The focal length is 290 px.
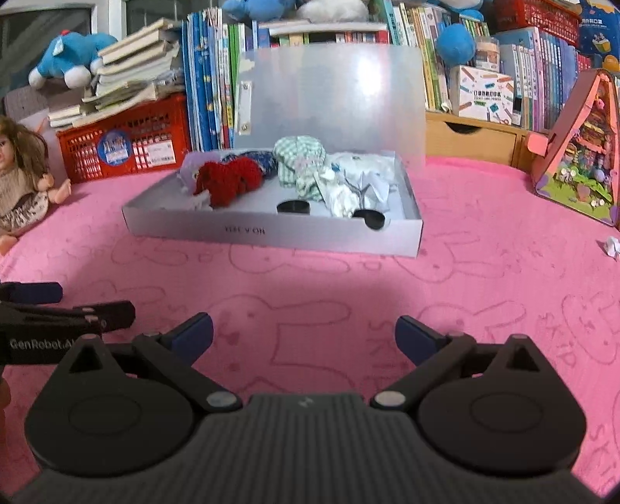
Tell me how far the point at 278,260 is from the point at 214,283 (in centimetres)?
5.5

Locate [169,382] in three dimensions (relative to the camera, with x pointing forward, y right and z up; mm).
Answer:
(62, -35, -35)

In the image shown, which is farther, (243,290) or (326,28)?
(326,28)

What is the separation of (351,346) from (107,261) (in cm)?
24.5

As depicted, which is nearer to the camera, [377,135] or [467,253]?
[467,253]

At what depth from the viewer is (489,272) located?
0.21m

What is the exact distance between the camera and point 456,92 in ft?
1.34

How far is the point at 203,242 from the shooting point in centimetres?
25.7

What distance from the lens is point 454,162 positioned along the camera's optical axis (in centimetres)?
44.3

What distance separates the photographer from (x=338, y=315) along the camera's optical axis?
0.18 meters

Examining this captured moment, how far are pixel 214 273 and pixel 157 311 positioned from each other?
2.22 inches

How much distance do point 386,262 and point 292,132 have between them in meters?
0.31

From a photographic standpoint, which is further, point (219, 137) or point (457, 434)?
point (219, 137)

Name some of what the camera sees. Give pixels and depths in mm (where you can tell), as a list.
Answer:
- green checked doll garment [298, 163]: 318 mm
- pink toy house [577, 155]
- small white scrap [612, 246]
- white open box [271, 233]: 236 mm

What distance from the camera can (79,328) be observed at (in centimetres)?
10.8

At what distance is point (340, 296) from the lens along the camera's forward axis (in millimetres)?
196

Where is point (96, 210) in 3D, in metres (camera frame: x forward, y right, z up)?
(0.357, -0.327, 0.057)

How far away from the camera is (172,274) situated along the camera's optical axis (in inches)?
8.71
